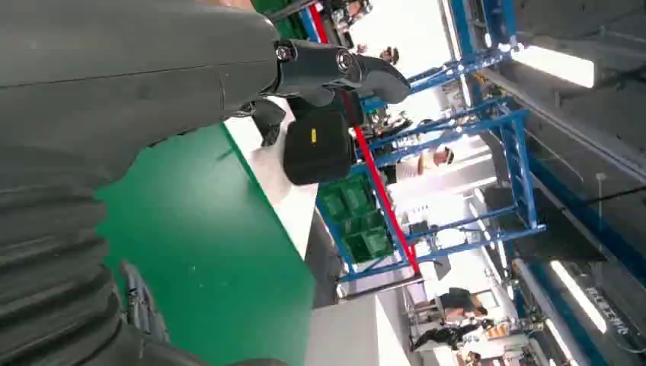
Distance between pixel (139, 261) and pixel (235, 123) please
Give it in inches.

16.9 inches

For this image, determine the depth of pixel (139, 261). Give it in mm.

423 millimeters

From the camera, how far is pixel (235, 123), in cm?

77.5 centimeters

